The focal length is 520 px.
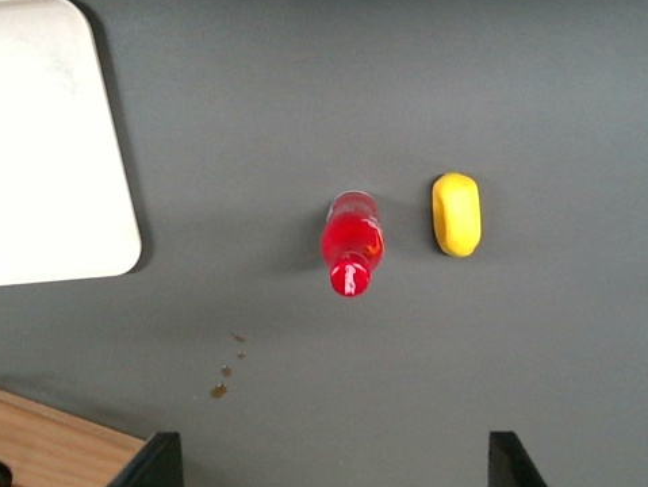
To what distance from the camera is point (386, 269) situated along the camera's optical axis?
1.783 feet

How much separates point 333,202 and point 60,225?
279 mm

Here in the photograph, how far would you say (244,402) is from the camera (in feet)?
1.971

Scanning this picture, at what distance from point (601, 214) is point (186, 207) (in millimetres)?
421

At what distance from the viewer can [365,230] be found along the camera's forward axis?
1.332ft

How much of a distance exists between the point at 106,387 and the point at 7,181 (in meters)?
0.244

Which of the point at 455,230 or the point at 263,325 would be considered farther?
the point at 263,325

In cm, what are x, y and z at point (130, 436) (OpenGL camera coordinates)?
(-22.7, -22.7, -62.0)

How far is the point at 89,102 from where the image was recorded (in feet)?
1.676

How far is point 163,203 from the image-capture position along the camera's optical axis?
1.765ft

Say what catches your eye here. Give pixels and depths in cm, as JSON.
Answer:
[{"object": "coke bottle", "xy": [352, 242], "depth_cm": 38.2}, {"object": "tray", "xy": [19, 142], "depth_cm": 52.7}]

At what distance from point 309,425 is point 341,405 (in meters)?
0.047

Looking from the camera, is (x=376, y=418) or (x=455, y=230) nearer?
(x=455, y=230)

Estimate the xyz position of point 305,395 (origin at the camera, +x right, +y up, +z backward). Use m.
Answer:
(-0.021, -0.175, -0.594)

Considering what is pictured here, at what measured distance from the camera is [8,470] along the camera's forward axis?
489 mm

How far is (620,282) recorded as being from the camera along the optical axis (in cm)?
53.2

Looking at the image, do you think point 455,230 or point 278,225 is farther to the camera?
point 278,225

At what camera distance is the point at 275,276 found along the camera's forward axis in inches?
21.78
